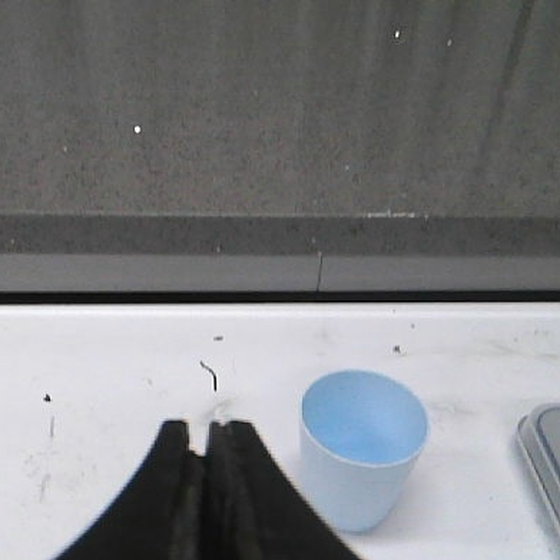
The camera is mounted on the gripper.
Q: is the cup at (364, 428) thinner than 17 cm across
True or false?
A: True.
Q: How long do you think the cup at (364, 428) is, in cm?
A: Around 10.0 cm long.
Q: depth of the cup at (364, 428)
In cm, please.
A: 46.7 cm.
